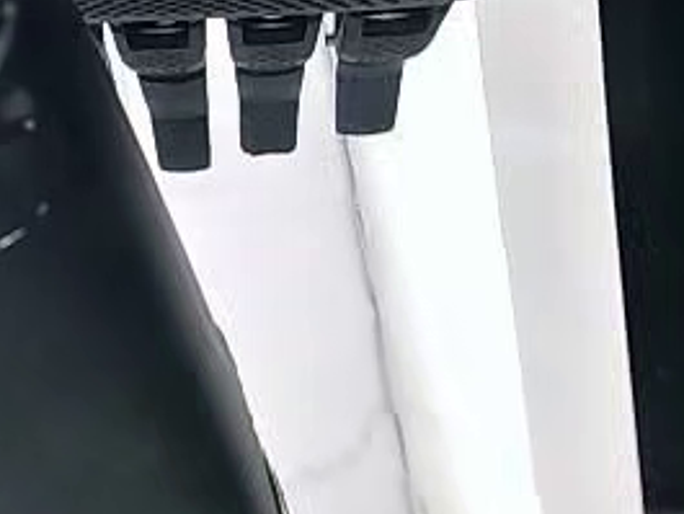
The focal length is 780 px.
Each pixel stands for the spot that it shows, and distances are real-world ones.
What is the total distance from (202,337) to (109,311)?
0.01 meters

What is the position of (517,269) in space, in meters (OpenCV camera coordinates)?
(0.055, 0.004, 0.278)

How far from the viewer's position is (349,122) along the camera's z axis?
0.17 m

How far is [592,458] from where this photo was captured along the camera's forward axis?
305 mm

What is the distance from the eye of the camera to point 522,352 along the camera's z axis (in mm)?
290

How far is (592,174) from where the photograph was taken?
0.27m

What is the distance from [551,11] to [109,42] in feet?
0.52

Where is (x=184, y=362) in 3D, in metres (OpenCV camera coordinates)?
(-0.014, 0.010, 0.069)

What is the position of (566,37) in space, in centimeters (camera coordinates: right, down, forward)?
(6.4, -6.5, 25.0)

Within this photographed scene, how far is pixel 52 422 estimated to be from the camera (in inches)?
2.43

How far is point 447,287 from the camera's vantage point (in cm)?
38.0

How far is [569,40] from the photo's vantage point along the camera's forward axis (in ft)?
0.82

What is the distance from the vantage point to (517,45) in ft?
0.82

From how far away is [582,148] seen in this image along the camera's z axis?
263 mm
